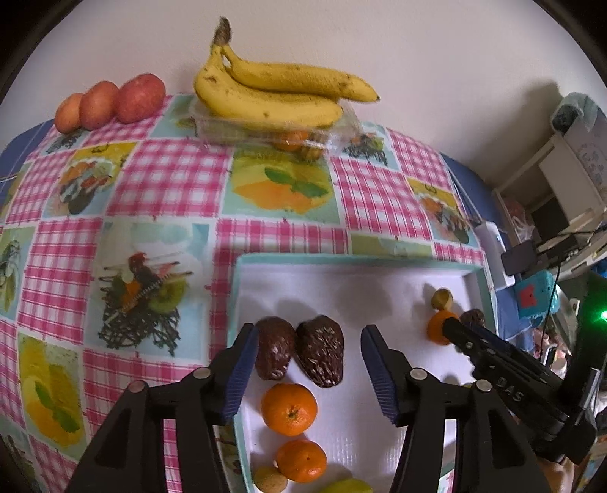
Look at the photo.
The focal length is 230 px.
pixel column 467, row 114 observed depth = 30.4 cm.
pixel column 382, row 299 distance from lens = 21.2 cm.
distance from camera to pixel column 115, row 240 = 15.9 cm.
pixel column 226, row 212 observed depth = 19.7 cm.
